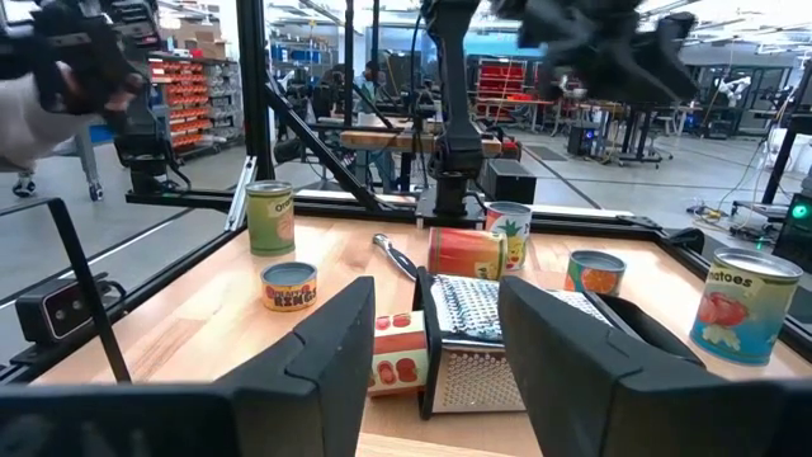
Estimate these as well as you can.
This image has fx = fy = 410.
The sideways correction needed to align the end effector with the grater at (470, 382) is four centimetres to the right.
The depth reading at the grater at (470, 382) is thirty-one centimetres.
